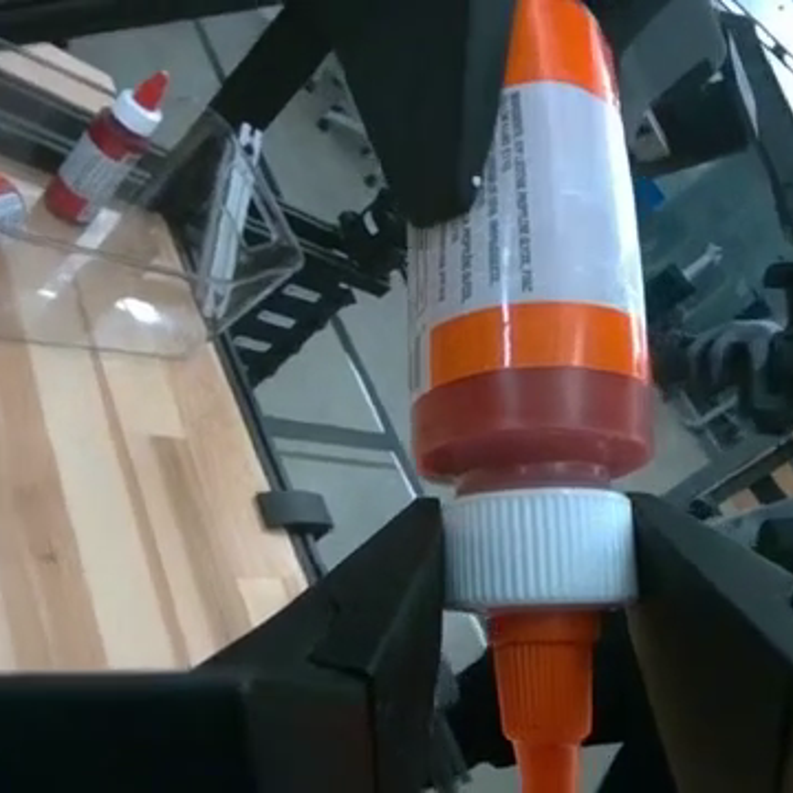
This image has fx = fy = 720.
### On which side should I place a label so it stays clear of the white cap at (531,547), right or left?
left

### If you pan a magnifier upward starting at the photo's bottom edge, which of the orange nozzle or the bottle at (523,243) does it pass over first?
the orange nozzle

